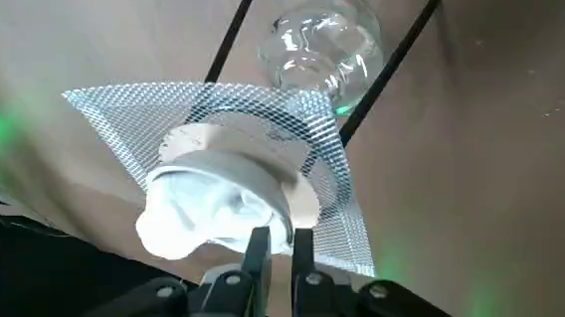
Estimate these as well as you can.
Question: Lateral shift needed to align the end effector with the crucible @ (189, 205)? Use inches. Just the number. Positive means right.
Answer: -1.4

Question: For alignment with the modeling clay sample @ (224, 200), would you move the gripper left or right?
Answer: left

